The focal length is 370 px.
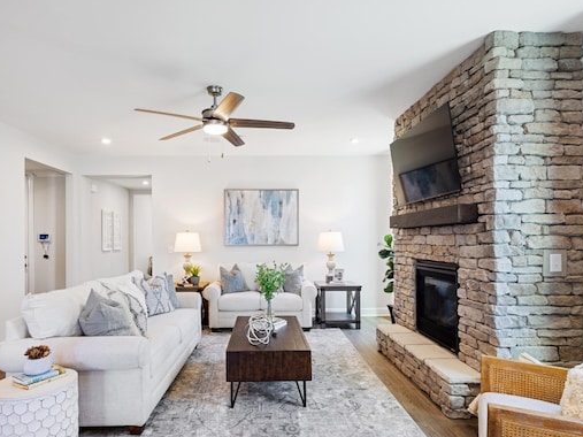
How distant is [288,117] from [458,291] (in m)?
2.52

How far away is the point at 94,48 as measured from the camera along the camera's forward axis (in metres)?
2.55

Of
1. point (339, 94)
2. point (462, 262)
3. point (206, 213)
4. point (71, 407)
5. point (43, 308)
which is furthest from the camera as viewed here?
point (206, 213)

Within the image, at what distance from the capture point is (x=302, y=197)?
20.2 feet

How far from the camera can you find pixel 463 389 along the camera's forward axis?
8.84 ft

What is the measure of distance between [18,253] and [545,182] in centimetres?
540

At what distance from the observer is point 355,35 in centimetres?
253

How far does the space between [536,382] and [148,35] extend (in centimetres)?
311

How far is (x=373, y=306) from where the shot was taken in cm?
625

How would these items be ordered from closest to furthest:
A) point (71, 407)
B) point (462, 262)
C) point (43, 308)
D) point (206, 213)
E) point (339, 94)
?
point (71, 407)
point (43, 308)
point (462, 262)
point (339, 94)
point (206, 213)

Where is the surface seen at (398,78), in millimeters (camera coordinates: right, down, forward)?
(918, -1212, 3267)

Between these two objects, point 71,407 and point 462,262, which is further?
point 462,262

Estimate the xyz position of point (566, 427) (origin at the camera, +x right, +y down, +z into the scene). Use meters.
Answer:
(1.03, 0.79, 1.45)

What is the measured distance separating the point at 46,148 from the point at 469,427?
575 cm

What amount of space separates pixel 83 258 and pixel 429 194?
529 centimetres

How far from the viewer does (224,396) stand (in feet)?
9.73

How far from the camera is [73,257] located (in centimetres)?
562

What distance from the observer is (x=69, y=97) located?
339cm

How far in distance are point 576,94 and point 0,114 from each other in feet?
17.2

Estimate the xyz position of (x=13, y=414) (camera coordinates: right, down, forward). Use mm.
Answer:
(-1420, 1000, 1764)

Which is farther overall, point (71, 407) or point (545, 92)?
point (545, 92)

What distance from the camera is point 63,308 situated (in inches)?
99.3

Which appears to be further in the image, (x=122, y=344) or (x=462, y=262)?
(x=462, y=262)
